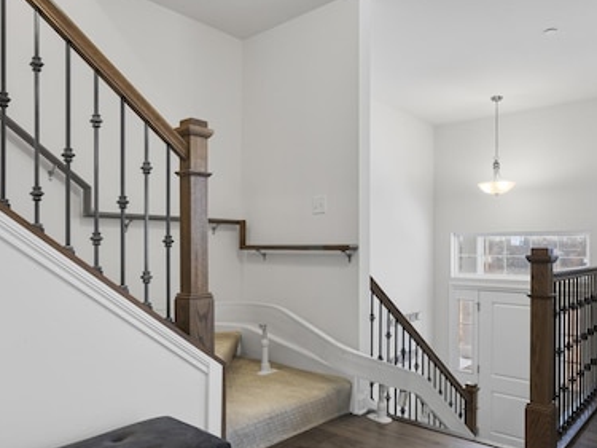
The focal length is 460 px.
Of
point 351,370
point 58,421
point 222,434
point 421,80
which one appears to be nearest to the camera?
point 58,421

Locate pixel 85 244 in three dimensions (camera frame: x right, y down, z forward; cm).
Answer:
(-123, 14, 292)

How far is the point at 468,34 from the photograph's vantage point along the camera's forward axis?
3309 mm

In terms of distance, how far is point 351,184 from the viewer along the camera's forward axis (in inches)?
113

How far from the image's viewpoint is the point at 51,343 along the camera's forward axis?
5.50ft

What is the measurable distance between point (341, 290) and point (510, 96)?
3.00m

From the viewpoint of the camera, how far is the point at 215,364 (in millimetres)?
2062

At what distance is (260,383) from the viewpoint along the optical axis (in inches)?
110

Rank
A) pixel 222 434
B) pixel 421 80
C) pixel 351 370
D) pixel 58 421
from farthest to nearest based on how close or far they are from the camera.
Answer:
pixel 421 80 → pixel 351 370 → pixel 222 434 → pixel 58 421

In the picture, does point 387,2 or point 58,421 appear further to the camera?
point 387,2

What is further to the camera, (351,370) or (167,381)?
(351,370)

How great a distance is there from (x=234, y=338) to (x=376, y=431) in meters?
1.16

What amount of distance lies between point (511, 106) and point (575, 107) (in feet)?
2.08

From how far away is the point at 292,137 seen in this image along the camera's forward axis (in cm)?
324

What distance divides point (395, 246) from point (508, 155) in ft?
5.38

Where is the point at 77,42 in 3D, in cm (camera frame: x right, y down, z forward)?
(-78, -65, 187)

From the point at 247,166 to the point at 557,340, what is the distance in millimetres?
2424

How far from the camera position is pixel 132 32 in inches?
126

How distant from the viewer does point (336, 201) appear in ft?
9.62

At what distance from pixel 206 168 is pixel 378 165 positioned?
3035 mm

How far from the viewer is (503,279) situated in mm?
4923

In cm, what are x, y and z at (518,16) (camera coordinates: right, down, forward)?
(147, -137, 302)
